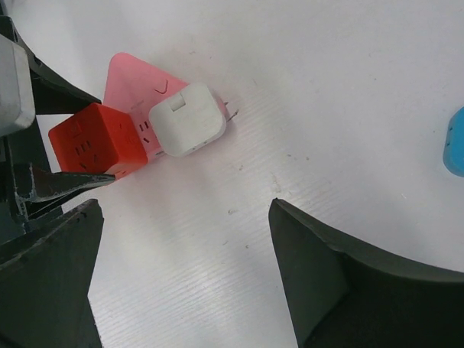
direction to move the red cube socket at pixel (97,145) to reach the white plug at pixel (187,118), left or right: right
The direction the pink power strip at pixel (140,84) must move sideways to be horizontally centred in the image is right.
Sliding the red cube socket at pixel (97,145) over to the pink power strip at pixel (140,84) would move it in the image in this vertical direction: up.
